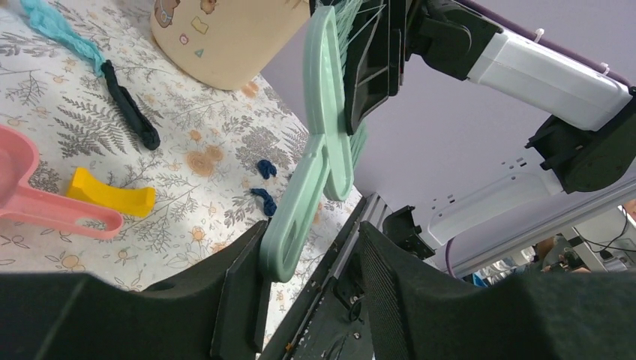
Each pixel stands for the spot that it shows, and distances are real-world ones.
| d(pixel (x=85, y=126), pixel (x=335, y=55)) | 33.7 cm |
| pixel (x=335, y=55) depth from viewpoint | 18.2 cm |
| pixel (x=409, y=172) depth value | 82.6 cm |
| camera proximity pixel (x=353, y=142) vs pixel (x=535, y=232) | Pixel (x=353, y=142) |
| pixel (x=201, y=98) camera distance | 56.0 cm |
| lens-to-pixel (x=556, y=95) distance | 34.7 cm |
| pixel (x=85, y=126) distance from lens | 37.0 cm |
